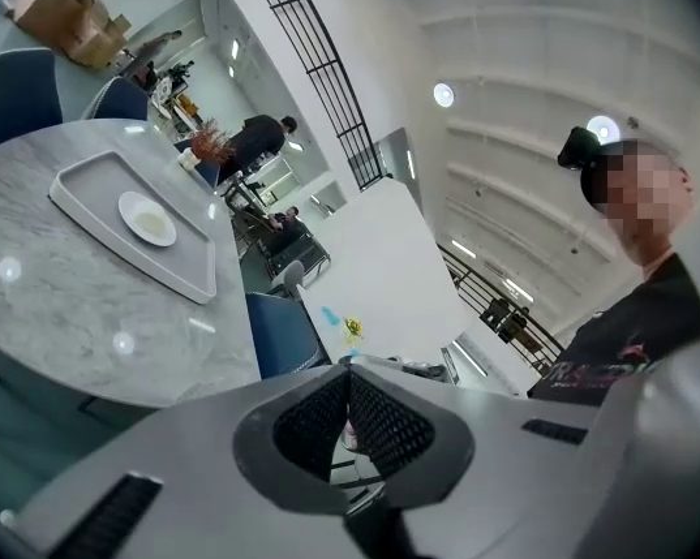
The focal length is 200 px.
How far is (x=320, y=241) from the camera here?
363.4 cm

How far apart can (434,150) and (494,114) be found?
192.0 centimetres

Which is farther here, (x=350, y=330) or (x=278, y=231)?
(x=278, y=231)

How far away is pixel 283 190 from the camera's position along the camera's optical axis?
502.7cm

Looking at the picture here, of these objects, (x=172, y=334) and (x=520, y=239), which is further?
(x=520, y=239)

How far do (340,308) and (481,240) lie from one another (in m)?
5.038

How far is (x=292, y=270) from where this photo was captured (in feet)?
5.316

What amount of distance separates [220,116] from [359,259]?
504.5 centimetres

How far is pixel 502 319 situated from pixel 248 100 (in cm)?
806.5

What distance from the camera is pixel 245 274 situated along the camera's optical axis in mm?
2411

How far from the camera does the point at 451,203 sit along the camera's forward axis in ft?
18.238

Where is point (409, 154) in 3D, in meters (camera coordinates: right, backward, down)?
(1.671, -4.723, -3.427)

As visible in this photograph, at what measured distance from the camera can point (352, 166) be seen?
167.94 inches

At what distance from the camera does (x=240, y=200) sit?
2673 millimetres

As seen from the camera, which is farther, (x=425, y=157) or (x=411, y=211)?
(x=425, y=157)

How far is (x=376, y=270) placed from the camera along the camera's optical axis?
3246 millimetres

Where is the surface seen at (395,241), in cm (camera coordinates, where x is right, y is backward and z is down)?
(80.4, -337.8, -66.0)

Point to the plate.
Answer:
(147, 218)
